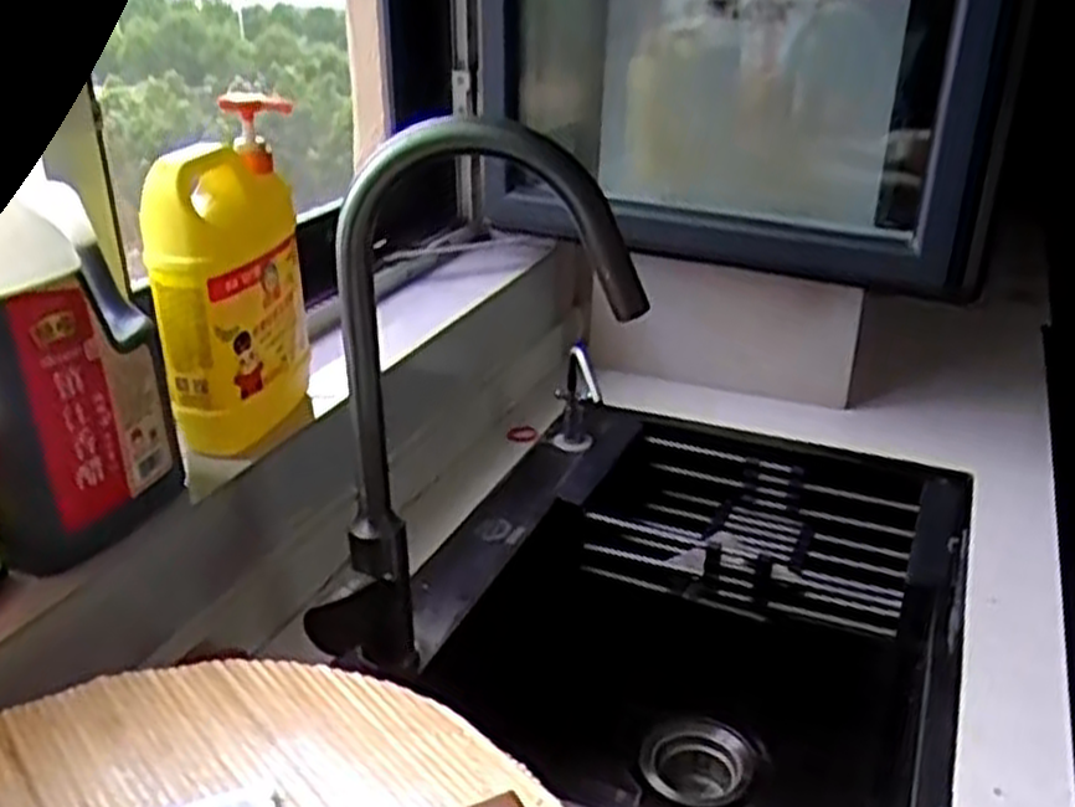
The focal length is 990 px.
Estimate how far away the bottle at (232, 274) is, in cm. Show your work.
Edge pixels: (219, 97), (242, 455)
Physical size ~ 28.7 cm
Size in pixels = sqrt((242 - 219)**2 + (455 - 97)**2) = 359 px
Depth = focal length * physical size / size in pixels = 990 * 28.7 / 359 = 79.1 cm
